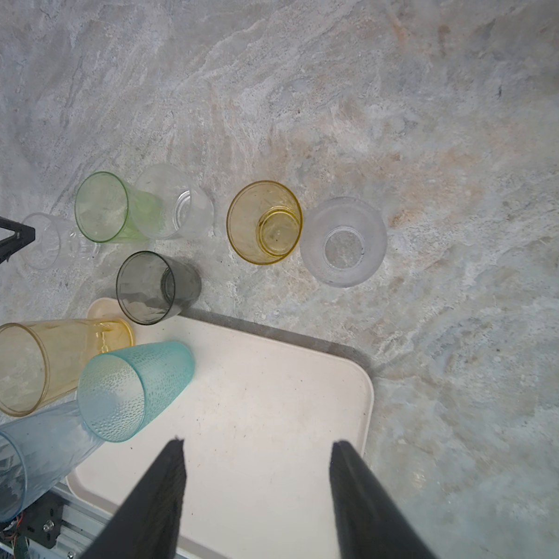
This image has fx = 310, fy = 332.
If I drag the pale blue tumbler at (134, 379) straight away from the tall amber tumbler at (37, 356), which way does it move in the image, left or right?
Answer: right
A gripper sweeps horizontally across the image from the right edge to the left edge. Which does it pass first, the pale blue tumbler at (134, 379) or the tall amber tumbler at (37, 356)?
Answer: the pale blue tumbler
